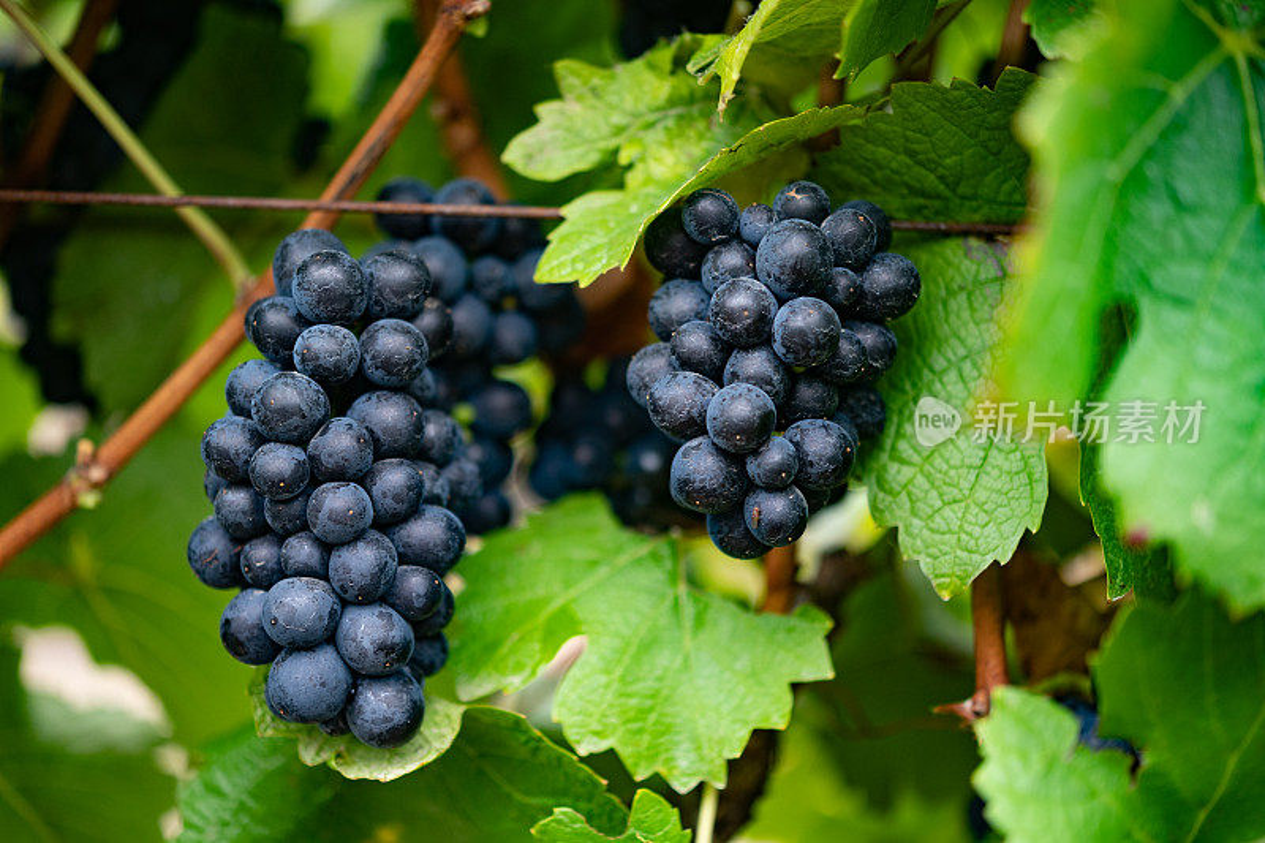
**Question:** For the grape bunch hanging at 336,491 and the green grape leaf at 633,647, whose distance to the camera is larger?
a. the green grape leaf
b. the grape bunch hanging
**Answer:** a

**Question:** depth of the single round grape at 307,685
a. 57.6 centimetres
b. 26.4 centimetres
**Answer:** b

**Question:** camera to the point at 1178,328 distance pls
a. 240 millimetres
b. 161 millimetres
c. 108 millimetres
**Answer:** a

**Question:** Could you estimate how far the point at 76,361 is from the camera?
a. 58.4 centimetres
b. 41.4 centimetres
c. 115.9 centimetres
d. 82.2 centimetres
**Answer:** b

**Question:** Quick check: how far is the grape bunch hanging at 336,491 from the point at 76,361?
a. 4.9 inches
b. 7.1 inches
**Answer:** b

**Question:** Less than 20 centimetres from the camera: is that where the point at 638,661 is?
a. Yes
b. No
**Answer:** b

